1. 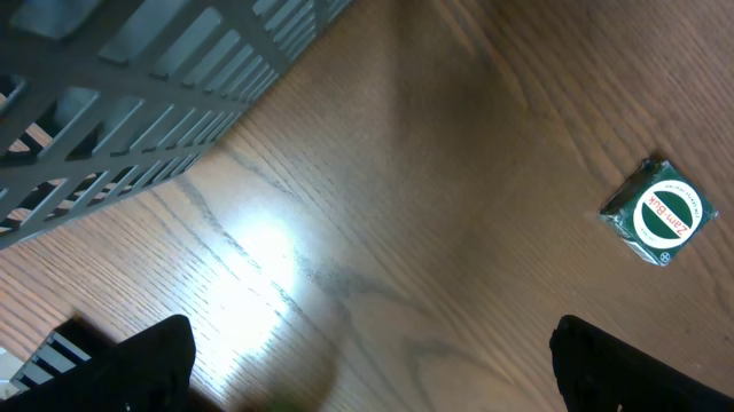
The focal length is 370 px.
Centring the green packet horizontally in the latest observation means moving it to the left.
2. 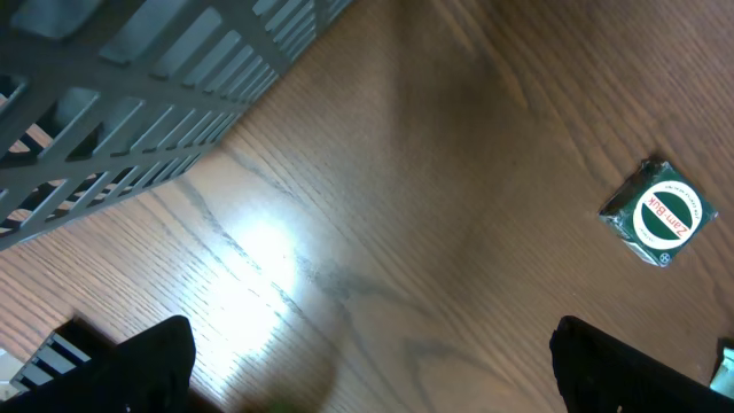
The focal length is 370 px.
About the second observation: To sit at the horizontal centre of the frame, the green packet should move left.
